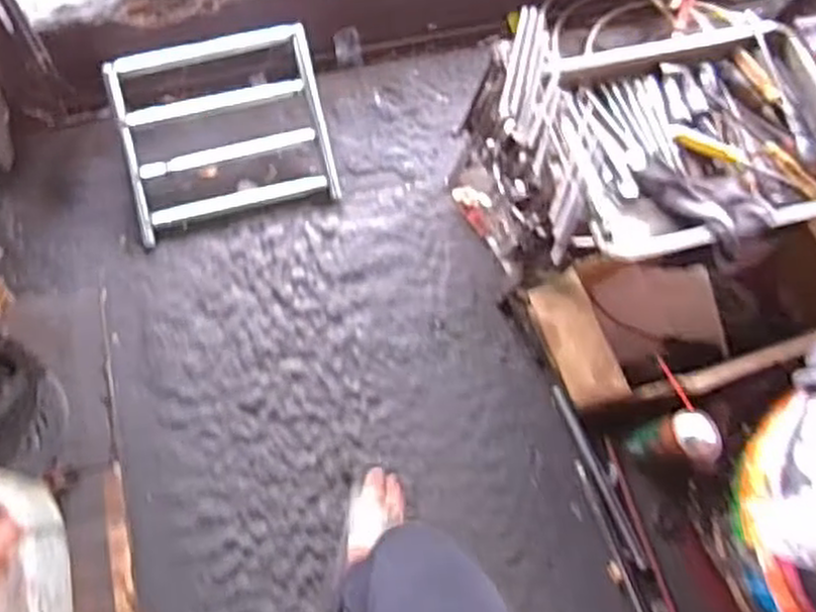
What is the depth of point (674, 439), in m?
1.152
